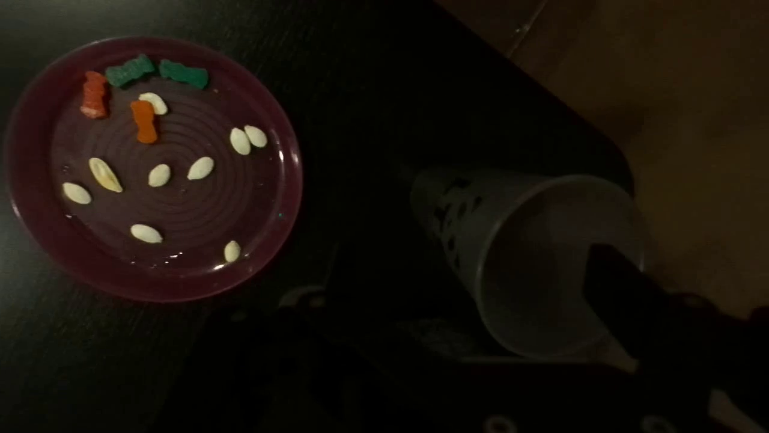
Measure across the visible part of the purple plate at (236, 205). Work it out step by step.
True span ~ 18.6 cm
Edges: (153, 38), (153, 300)
Span in the image = 300 - 38 = 262 px
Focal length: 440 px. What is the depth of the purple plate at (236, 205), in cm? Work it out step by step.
Distance = focal length * true span / span in the image = 440 * 18.6 / 262 = 31.2 cm
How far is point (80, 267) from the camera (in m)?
0.312
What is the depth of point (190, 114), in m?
0.317
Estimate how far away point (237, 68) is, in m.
0.310
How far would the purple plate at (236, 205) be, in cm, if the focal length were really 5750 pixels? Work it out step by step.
Distance = focal length * true span / span in the image = 5750 * 18.6 / 262 = 408.2 cm
